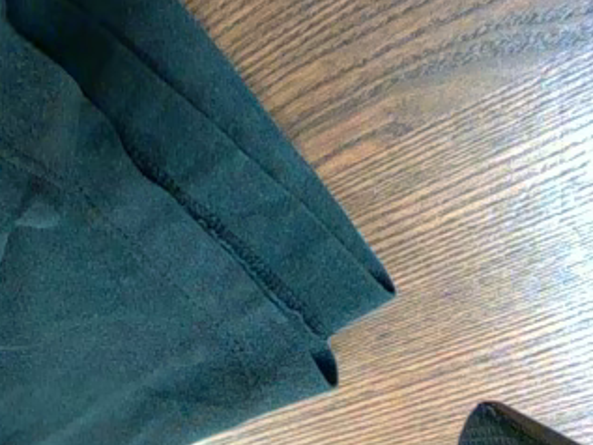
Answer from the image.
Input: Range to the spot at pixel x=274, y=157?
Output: About 17.1 cm.
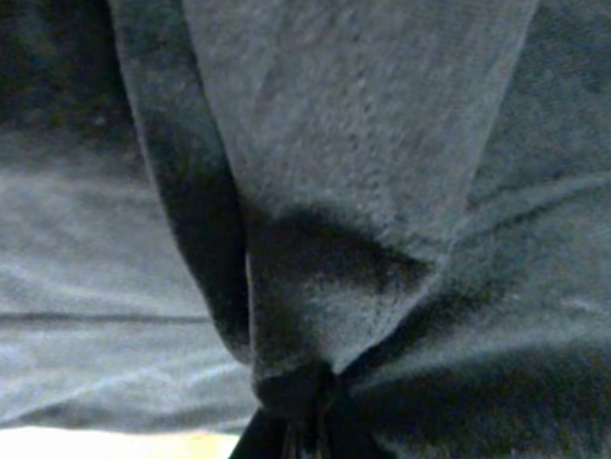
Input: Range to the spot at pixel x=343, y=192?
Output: About 10.0 cm.
